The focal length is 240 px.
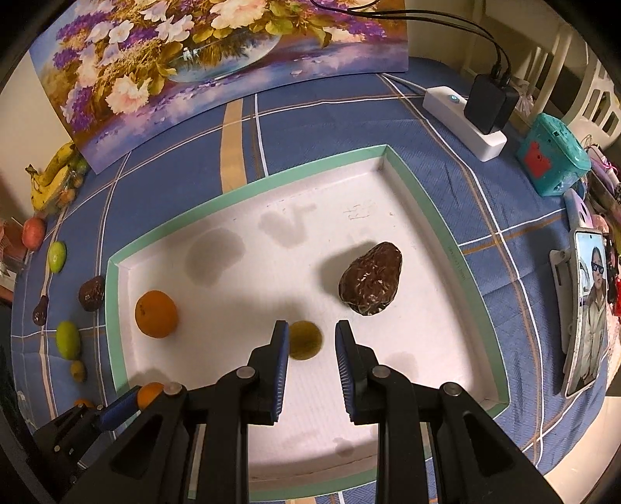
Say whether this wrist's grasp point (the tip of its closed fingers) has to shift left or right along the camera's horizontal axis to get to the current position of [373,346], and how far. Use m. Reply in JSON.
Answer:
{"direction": "right", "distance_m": 0.043}

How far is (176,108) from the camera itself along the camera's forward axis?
25.7 centimetres

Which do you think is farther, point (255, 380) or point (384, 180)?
point (384, 180)

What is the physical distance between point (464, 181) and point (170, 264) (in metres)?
0.289

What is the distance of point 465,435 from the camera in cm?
4.1

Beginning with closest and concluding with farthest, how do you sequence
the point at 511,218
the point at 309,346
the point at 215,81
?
1. the point at 309,346
2. the point at 511,218
3. the point at 215,81

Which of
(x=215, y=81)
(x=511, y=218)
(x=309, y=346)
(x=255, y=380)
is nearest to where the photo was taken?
(x=255, y=380)

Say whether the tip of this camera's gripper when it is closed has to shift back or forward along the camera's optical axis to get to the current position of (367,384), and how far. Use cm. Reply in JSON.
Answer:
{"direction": "back", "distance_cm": 5.7}

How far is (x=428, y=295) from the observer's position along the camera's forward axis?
0.520ft

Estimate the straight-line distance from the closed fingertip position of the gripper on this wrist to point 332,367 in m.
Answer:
0.041

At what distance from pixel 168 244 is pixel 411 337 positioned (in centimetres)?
22.0

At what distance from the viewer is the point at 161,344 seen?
169 mm

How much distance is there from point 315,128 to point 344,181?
8.2cm

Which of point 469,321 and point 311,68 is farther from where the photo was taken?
point 311,68

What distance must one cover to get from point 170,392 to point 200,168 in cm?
23.3

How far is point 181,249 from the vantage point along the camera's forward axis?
19.7cm

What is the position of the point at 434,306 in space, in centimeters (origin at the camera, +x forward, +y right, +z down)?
(15.5, 9.1, 2.9)

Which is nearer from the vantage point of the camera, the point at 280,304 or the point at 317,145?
the point at 280,304

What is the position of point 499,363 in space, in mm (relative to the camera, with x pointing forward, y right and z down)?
(112, 128, 66)

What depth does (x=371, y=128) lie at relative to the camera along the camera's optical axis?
0.723 feet

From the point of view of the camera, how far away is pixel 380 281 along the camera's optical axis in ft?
0.451

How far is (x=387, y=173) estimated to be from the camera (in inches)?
7.58

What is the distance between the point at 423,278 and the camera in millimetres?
163

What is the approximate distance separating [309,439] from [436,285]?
14.6 centimetres

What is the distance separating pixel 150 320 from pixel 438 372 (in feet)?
0.705

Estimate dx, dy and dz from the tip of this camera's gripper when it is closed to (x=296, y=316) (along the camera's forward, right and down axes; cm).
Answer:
(3.7, -1.0, -0.1)

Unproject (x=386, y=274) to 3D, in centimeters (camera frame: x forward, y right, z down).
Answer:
(14.1, 4.7, 0.5)
